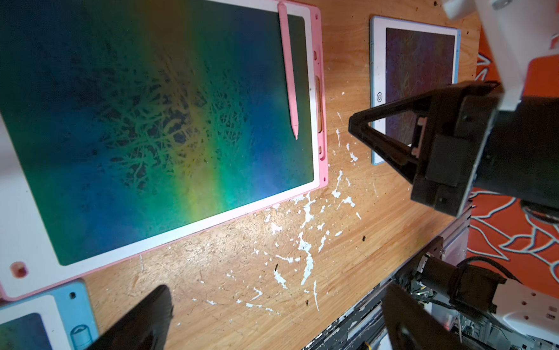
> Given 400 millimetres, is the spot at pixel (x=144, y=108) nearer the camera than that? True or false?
true
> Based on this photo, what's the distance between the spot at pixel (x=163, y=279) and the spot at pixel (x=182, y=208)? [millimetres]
roughly 61 millimetres
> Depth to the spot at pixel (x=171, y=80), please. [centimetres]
Somewhere near 16.5 centimetres.
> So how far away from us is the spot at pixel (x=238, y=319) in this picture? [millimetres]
234 millimetres or so.
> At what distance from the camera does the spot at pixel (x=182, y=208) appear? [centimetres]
It's about 18.2 centimetres away.
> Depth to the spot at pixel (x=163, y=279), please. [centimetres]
18.5 centimetres, roughly.
